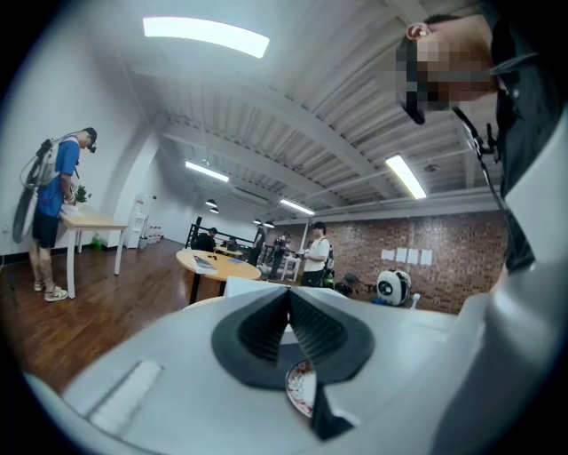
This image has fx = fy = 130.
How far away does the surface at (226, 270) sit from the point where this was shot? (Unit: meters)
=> 1.157 m.
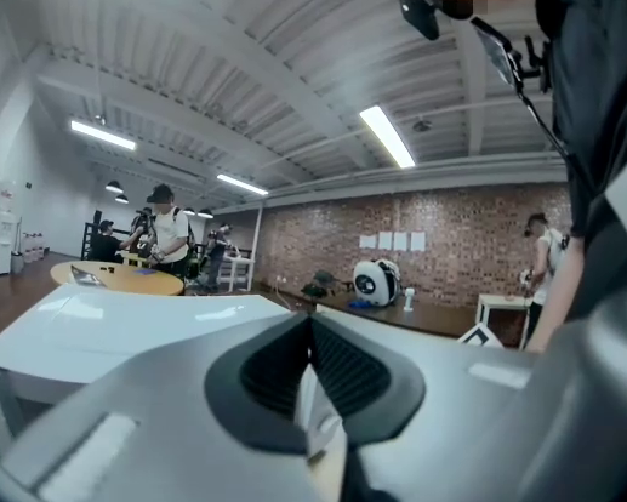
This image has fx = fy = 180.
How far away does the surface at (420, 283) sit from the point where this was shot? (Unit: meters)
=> 2.478 m.
